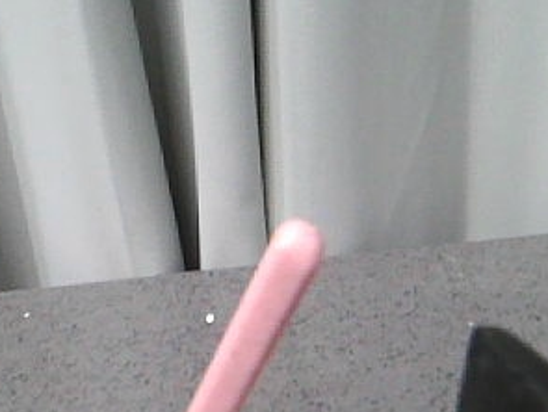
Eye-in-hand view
**Checking: how far is point 290,255 from my camera right now?**
Measured from the camera, point 290,255 is 127 millimetres away.

**At what distance from the camera does point 450,143 appear?**
Point 450,143 has a depth from the camera of 548 millimetres.

**Next, the distance between point 461,17 and point 34,281.**
The actual distance between point 461,17 and point 34,281 is close to 306 millimetres.

**depth of point 461,17**
From the lens, point 461,17 is about 513 millimetres away.

